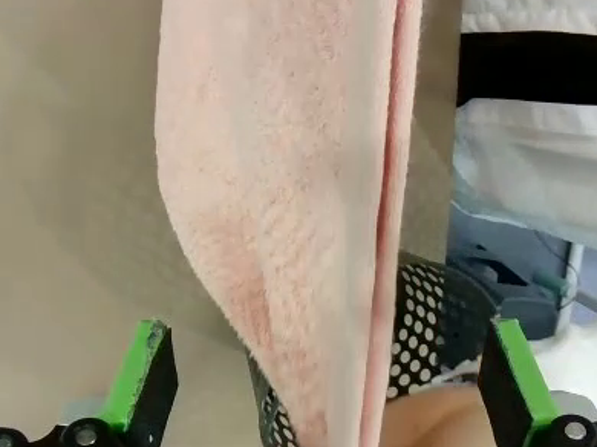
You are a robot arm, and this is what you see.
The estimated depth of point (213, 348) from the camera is 63.2 centimeters.
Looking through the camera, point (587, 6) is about 44.1 centimeters away.
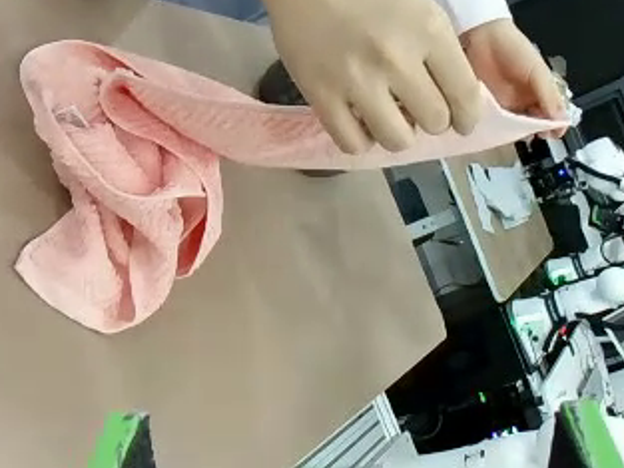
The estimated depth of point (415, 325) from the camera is 119.8 centimeters.
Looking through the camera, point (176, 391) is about 66.6 centimeters away.
